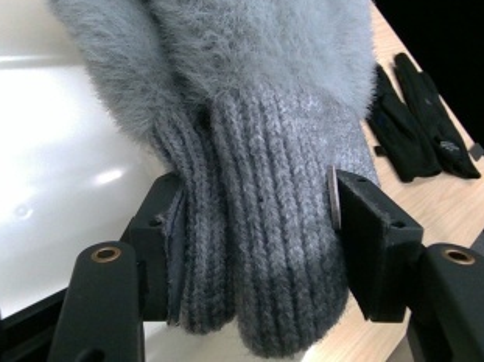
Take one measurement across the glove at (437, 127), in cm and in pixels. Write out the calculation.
True size ~ 22.1 cm
Endpoints: (400, 53), (463, 178)
Apparent size = sqrt((463 - 400)**2 + (178 - 53)**2) = 140 px
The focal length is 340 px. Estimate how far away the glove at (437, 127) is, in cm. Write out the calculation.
Distance = focal length * true size / apparent size = 340 * 22.1 / 140 = 53.7 cm
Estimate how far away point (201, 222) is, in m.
0.084
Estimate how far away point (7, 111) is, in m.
0.225
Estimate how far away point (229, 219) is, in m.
0.086
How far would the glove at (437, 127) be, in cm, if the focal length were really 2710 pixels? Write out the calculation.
Distance = focal length * true size / apparent size = 2710 * 22.1 / 140 = 427.8 cm
